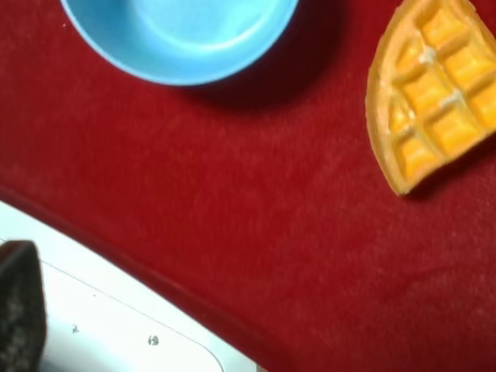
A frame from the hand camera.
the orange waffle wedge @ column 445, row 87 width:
7.1 cm.
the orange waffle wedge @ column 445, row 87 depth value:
31.4 cm.
